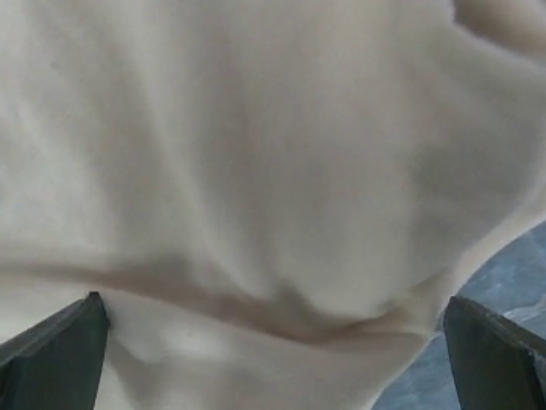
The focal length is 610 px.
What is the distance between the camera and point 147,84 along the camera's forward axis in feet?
0.523

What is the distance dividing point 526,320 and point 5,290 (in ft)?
0.502

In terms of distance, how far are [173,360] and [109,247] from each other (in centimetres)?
3.7

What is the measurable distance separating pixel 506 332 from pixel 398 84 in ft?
0.240

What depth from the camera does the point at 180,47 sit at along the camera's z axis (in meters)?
0.159

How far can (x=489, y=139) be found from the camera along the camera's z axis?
15.6 centimetres

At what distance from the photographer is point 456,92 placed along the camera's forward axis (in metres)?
0.157

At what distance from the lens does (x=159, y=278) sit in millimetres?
170

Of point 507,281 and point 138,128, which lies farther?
point 507,281

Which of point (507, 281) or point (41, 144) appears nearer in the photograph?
point (41, 144)

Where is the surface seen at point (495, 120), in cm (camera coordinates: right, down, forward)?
(5.7, -2.1, 15.5)

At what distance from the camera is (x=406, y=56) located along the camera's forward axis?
0.158 meters

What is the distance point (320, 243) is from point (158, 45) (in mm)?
67

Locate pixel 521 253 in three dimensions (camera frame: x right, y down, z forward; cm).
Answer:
(7.4, 1.4, 18.0)

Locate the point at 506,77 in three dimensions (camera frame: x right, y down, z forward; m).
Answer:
(0.058, -0.032, 0.152)

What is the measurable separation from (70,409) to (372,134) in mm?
99

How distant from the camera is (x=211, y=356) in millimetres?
172

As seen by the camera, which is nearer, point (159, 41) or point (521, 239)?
point (159, 41)

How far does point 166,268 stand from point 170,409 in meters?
0.042

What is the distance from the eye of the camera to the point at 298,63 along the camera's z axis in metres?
0.162

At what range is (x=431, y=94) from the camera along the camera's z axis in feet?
0.520
